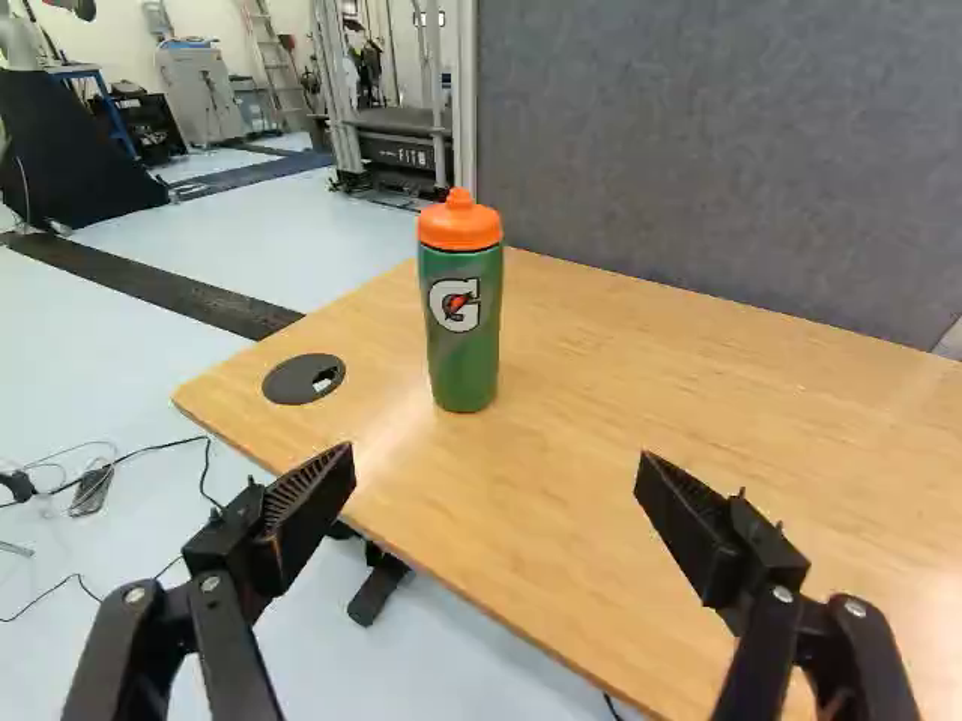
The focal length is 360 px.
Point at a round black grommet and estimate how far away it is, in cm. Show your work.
Pixel: (304, 379)
Opposite edges: (263, 379), (343, 379)
Size in the image = 343 - 263 = 80 px
Physical size ≈ 9.4 cm
Distance = focal length × physical size / size in the image = 360 × 9.4 / 80 = 42.3 cm
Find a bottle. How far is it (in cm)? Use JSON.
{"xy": [462, 323], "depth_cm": 31.8}
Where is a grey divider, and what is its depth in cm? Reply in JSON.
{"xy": [722, 149], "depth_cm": 52.5}
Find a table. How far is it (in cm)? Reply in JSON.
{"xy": [648, 361], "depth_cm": 48.0}
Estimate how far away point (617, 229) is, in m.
0.66
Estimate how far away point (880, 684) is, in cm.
7.7
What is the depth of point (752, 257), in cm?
58.3
